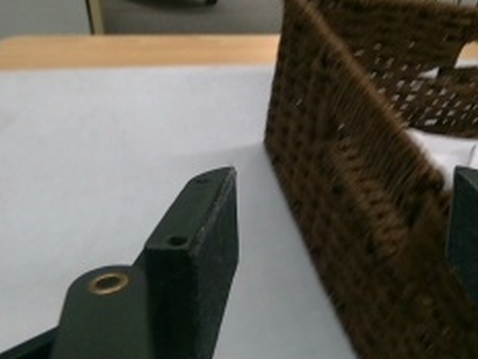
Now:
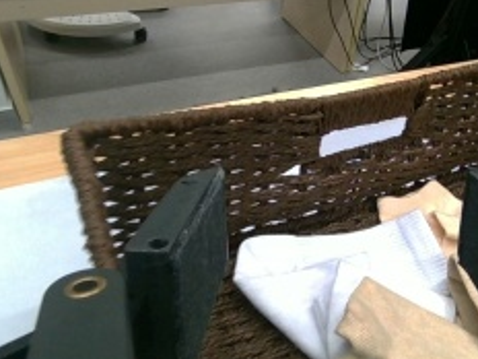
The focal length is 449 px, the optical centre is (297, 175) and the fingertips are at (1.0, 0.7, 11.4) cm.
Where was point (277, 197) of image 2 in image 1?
[415, 93]
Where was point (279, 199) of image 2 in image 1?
[416, 96]
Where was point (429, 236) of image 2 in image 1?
out of view
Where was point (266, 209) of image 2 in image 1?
[403, 104]
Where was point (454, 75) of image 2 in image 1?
out of view
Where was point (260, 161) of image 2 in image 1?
[410, 56]
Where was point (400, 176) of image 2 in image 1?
out of view
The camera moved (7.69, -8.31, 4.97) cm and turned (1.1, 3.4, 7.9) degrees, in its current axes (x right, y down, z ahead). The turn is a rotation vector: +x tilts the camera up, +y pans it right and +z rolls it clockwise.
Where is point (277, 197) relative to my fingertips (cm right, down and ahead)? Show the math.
In image 1: (415, 93)
Lens distortion: small
With the camera's turn undone = (415, 93) rotated by (-1.1, -3.4, -7.9) degrees = (375, 89)
Parallax in y = 89 - 197 = -108 px
Pixels from centre = 89 - 175 = -86 px
Depth = (focal length * move down - pixels from centre * move ahead) / parallax = (449 * (-8.31) - (-86) * 4.97) / (-108) = (-3731.19 - (-427.42)) / (-108) = -3303.77 / (-108) = 30.6 cm
Right of the camera = (x - centre x) * depth / focal length = (277 - 297) * 30.6 / 449 = -1.4 cm
Down from the camera = (y - centre y) * depth / focal length = (197 - 175) * 30.6 / 449 = 1.5 cm
From the fingertips = (right, down, depth) - fingertips = (-1.4, 1.5, 30.6) - (1.0, 0.7, 11.4) = (-2.4, 0.8, 19.2) cm
Is that point where the fingertips would close? no
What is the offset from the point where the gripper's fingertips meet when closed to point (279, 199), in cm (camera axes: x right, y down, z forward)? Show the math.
In image 1: (416, 96)
Lens distortion: small
With the camera's turn undone = (416, 96) rotated by (-1.1, -3.4, -7.9) degrees = (376, 92)
Parallax in y = 92 - 199 = -107 px
Pixels from centre = 92 - 175 = -83 px
Depth = (focal length * move down - pixels from centre * move ahead) / parallax = (449 * (-8.31) - (-83) * 4.97) / (-107) = (-3731.19 - (-412.51)) / (-107) = -3318.68 / (-107) = 31.0 cm
Right of the camera = (x - centre x) * depth / focal length = (279 - 297) * 31.0 / 449 = -1.2 cm
Down from the camera = (y - centre y) * depth / focal length = (199 - 175) * 31.0 / 449 = 1.7 cm
From the fingertips = (right, down, depth) - fingertips = (-1.2, 1.7, 31.0) - (1.0, 0.7, 11.4) = (-2.2, 1.0, 19.6) cm
Is that point where the fingertips would close? no
